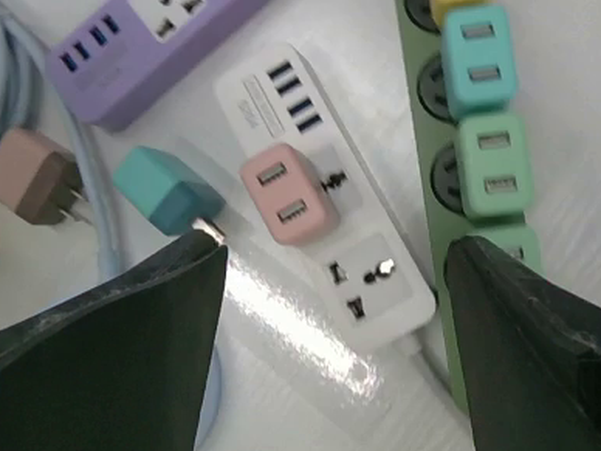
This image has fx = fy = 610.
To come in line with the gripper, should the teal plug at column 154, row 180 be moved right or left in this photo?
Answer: right
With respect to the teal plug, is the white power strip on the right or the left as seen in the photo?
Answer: right
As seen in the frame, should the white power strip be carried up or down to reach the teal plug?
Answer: up
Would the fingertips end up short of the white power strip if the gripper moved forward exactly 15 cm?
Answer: no
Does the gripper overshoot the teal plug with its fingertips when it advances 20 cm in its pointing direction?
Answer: yes
